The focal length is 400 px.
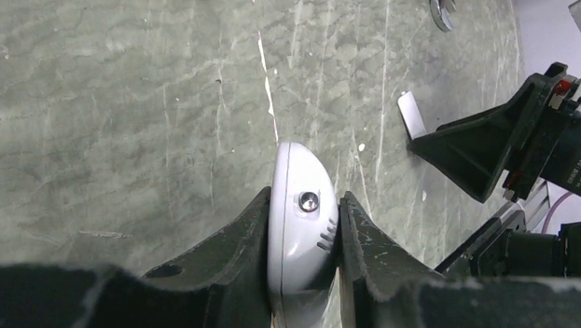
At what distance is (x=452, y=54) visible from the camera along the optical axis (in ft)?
1.43

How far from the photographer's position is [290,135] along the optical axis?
0.25m

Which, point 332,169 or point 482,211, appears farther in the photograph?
point 482,211

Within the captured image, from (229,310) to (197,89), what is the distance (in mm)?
155

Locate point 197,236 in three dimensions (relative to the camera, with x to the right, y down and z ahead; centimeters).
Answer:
(-4.6, 3.6, 20.6)

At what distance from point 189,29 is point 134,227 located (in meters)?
0.10

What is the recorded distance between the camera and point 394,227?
0.33 meters

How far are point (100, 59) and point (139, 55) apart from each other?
0.057 ft

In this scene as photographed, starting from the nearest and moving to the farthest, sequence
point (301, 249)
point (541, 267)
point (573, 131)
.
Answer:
point (301, 249), point (573, 131), point (541, 267)

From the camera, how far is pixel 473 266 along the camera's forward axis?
435mm

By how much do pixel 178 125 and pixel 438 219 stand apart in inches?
11.32

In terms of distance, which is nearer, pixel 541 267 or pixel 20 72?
pixel 20 72

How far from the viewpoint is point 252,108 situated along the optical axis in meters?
0.23

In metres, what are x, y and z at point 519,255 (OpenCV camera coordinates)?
(0.279, 0.112, 0.467)

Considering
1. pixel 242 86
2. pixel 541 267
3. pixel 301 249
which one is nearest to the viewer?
pixel 301 249

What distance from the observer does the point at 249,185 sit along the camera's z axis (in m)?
0.23

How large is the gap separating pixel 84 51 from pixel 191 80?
5.0 cm

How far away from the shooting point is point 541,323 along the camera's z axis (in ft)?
0.10

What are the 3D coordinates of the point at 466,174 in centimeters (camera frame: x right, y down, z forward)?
(14.1, 0.9, 31.1)

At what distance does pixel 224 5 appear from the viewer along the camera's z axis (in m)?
0.22

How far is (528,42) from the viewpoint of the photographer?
2.166ft

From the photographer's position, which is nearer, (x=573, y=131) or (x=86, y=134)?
(x=86, y=134)

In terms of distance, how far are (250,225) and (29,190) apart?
0.328ft
